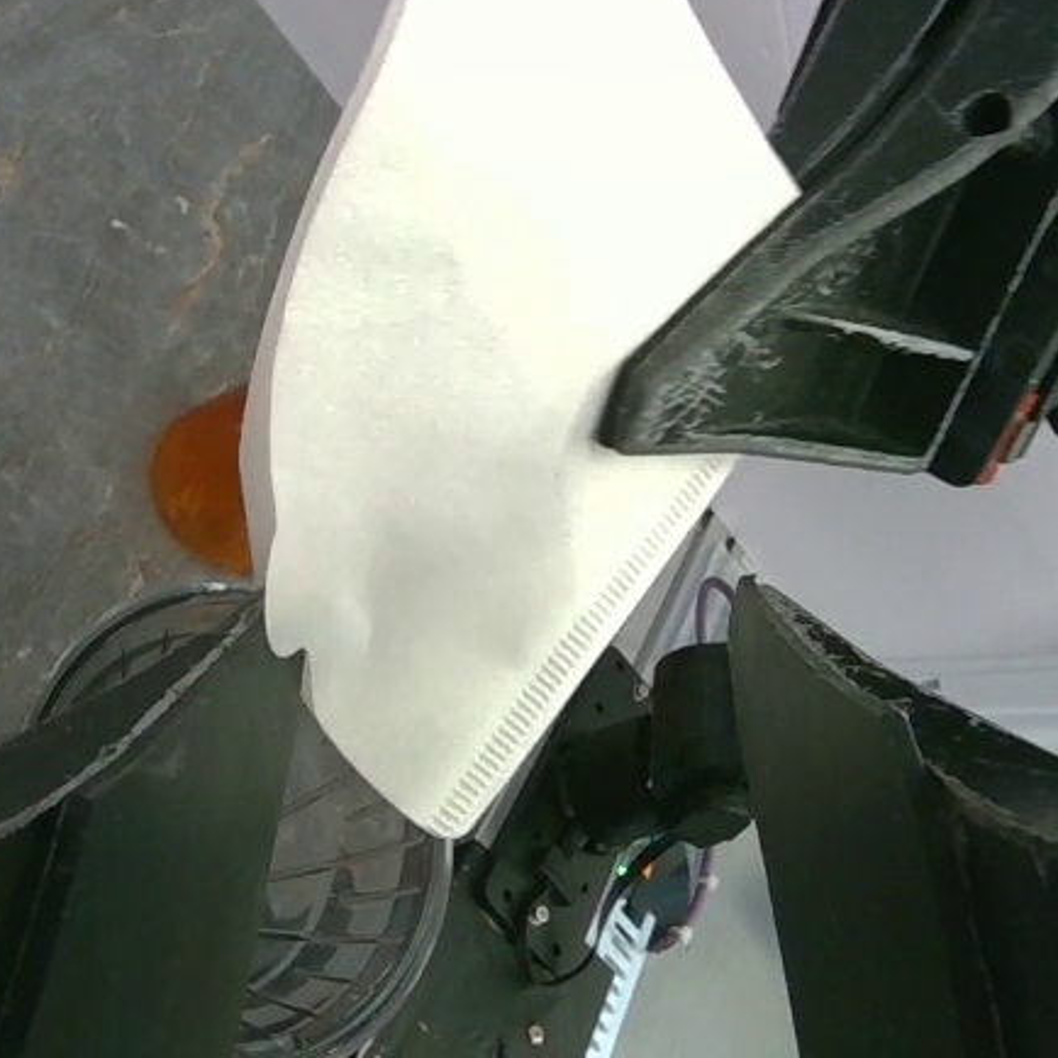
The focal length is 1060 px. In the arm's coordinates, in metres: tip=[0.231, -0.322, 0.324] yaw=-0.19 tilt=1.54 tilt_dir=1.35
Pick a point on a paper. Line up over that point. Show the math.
Paper: pixel (552, 179)
Going straight down, the gripper lands at: (451, 644)
Gap right in the picture ~ -0.024 m (measured in the arm's xy plane; from this camera angle, the point appears right of the landing spot)
Gap up in the picture ~ 0.041 m
Picture right, in the arm's axes = (cos(yaw), sin(yaw)) = (cos(-0.19), sin(-0.19)) = (0.982, -0.189)
Picture up, in the arm's axes = (-sin(yaw), cos(yaw)) = (0.189, 0.982)
Move = gap right * picture right + gap up * picture up = -0.024 * (0.982, -0.189) + 0.041 * (0.189, 0.982) = (-0.016, 0.045) m
Target = tip + move = (0.231, -0.322) + (-0.016, 0.045) = (0.215, -0.277) m
Length of the move = sqrt((-0.016)**2 + 0.045**2) = 0.048 m
Lined up to begin with (within 0.02 m)? 0.048 >= 0.02, so no
